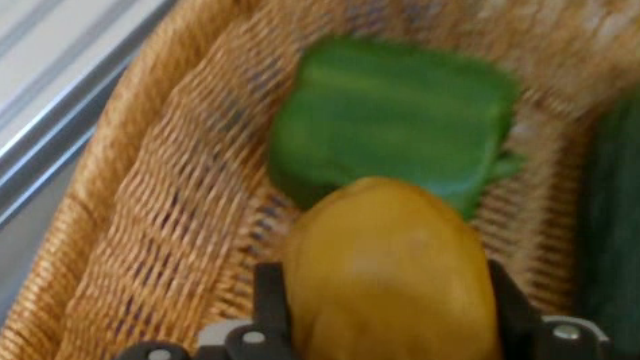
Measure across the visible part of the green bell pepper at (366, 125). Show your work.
Actual span ≈ 7.8 cm
Endpoints: (274, 120), (508, 133)
Apparent span = √((508 - 274)² + (133 - 120)²) = 234 px
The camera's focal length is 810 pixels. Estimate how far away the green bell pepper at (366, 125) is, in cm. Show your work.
Depth = focal length × actual span / apparent span = 810 × 7.8 / 234 = 27.0 cm
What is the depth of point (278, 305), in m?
0.157
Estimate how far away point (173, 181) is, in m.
0.318
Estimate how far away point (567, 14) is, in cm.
32.5
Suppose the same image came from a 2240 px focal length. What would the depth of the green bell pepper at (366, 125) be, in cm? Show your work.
Depth = focal length × actual span / apparent span = 2240 × 7.8 / 234 = 74.7 cm
